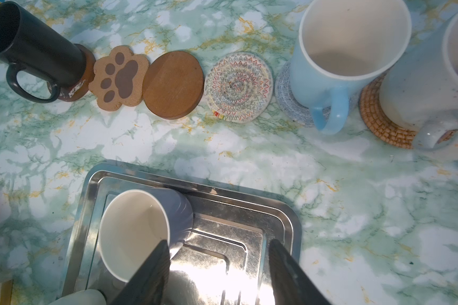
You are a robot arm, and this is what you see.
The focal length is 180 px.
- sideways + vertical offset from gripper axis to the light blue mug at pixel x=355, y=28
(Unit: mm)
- right 143 mm, up 110 mm
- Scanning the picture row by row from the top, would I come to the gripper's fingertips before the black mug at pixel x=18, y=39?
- nope
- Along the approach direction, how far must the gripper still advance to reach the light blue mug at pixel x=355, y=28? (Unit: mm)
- 153 mm
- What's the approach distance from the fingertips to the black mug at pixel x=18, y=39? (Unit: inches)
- 8.6 in
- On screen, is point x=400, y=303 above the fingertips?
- nope
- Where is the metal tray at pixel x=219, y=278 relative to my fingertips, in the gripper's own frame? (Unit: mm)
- right 6 mm, down 170 mm, forward 81 mm
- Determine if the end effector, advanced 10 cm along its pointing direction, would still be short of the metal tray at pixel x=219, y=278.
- nope
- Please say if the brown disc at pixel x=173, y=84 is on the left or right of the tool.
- left
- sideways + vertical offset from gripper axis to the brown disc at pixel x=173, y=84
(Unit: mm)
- left 69 mm, up 46 mm
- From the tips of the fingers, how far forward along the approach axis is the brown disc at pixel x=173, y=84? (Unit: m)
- 0.245 m
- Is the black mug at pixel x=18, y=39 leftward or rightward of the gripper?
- left
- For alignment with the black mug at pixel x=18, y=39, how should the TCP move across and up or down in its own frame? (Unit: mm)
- left 275 mm, up 105 mm
